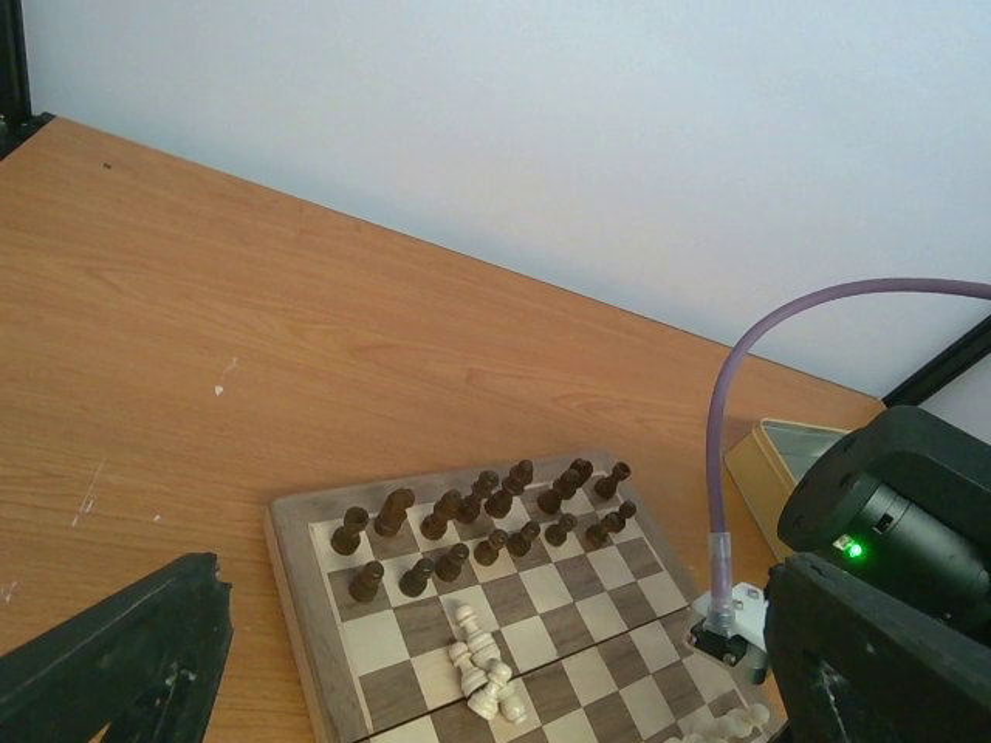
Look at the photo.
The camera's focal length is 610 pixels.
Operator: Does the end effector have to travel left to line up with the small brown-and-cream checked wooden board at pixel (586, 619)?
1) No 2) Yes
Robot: 1
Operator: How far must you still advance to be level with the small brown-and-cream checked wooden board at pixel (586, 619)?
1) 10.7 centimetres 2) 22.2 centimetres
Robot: 2
